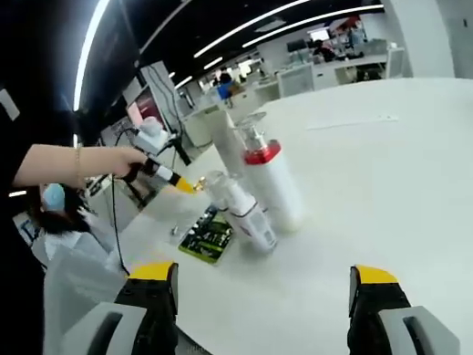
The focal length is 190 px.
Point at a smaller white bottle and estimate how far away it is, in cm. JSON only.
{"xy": [245, 210], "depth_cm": 21.0}
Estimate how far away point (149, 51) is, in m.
3.335
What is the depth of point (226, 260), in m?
0.265
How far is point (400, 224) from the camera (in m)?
0.188
